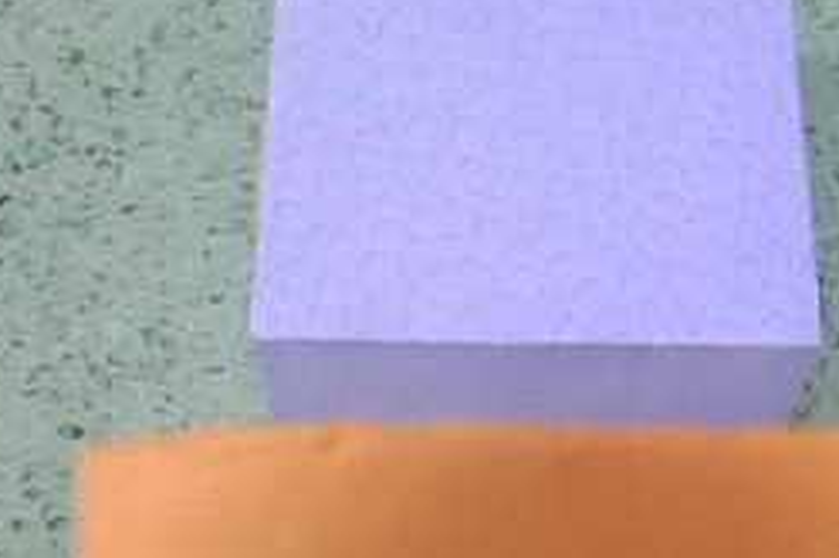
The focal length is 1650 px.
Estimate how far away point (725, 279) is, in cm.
17.7
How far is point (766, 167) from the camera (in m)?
0.18
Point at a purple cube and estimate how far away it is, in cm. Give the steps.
Position in the image: (532, 194)
Opposite edges: (268, 155), (802, 166)
Span in pixels = √((802 − 268)² + (166 − 155)²) = 534 px
Physical span ≈ 5.9 cm
Depth = focal length × physical span ÷ span in pixels = 1650 × 5.9 ÷ 534 = 18.2 cm
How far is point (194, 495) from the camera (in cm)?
9.4
